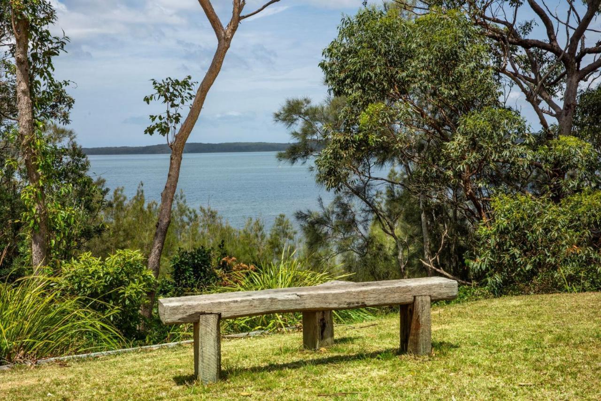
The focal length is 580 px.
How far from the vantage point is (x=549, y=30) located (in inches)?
526

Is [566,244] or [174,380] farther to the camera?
[566,244]

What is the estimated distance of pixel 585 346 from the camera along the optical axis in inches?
194

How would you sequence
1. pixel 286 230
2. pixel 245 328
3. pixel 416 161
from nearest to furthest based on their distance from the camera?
pixel 245 328, pixel 416 161, pixel 286 230

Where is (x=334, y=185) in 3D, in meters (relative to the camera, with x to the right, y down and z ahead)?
(0.73, -0.31, 12.52)

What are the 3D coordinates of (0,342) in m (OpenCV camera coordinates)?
(-3.00, 1.41, 5.79)

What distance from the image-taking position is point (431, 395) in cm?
380

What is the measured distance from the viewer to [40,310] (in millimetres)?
6281

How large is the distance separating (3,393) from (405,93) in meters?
9.15

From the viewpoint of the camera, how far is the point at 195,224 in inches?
577

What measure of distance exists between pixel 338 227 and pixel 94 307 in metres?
8.38

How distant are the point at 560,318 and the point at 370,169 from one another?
23.8ft

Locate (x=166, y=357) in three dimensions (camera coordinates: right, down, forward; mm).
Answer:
(-1317, 1547, 5715)

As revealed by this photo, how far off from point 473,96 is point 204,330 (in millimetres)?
8351

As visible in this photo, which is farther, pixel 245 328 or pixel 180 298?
pixel 245 328

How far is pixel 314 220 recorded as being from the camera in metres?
14.6

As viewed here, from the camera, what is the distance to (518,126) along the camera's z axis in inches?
400

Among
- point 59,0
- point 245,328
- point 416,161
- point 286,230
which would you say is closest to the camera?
point 245,328

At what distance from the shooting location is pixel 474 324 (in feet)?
20.8

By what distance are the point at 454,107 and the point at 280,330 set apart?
6131 millimetres

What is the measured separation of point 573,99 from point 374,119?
187 inches

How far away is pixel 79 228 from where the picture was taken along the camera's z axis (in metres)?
10.6

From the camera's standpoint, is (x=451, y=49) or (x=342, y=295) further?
(x=451, y=49)
